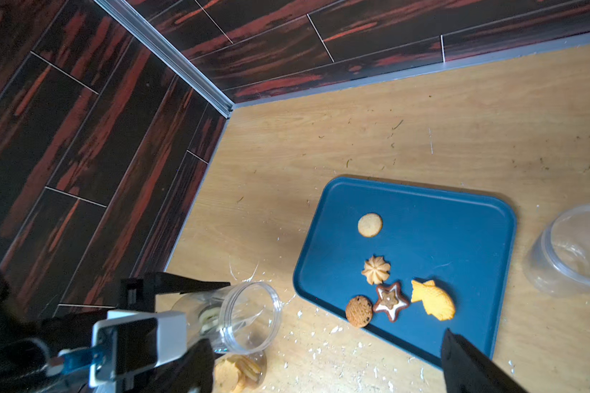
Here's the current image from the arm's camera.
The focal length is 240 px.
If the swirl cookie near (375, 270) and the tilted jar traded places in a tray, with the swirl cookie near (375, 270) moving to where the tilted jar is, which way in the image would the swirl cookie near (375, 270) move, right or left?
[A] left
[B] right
[A] left
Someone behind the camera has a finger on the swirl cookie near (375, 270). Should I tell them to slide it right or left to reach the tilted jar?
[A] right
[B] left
[B] left
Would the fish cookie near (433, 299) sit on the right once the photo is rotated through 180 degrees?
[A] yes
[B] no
[B] no
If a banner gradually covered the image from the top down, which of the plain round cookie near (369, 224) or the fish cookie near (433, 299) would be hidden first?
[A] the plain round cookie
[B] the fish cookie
[A] the plain round cookie
